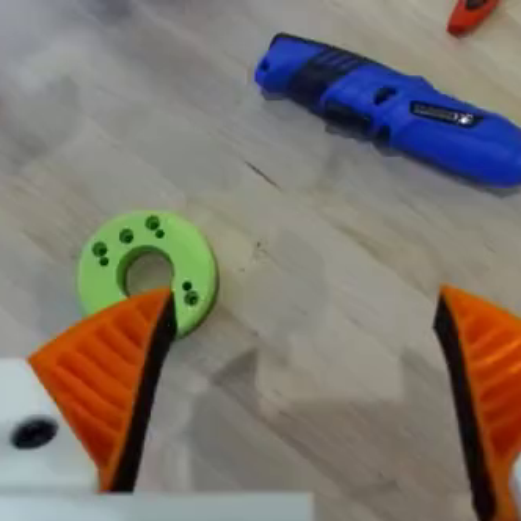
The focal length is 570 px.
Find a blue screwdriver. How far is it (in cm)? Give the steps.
Location: (399, 109)
Opposite edges: (386, 147), (416, 76)
Apparent size = √((416 − 386)² + (147 − 76)²) = 77 px
Real size ≈ 5.0 cm
Distance = focal length × real size ÷ apparent size = 570 × 5.0 ÷ 77 = 37.0 cm
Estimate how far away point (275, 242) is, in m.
0.387
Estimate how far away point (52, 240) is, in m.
0.382
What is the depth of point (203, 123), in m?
0.403
